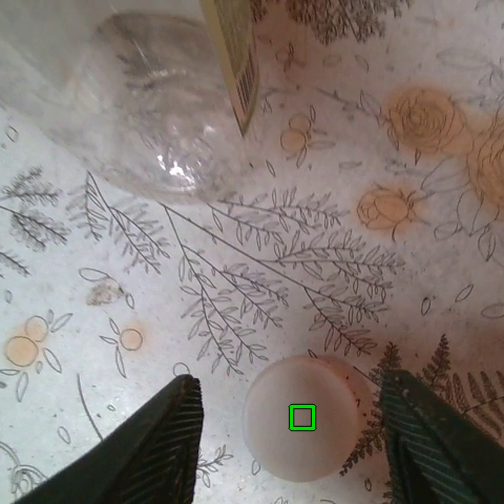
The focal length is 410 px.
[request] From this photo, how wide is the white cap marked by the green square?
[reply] around 4.2 centimeters
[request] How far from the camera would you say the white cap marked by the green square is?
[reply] around 14.3 centimeters
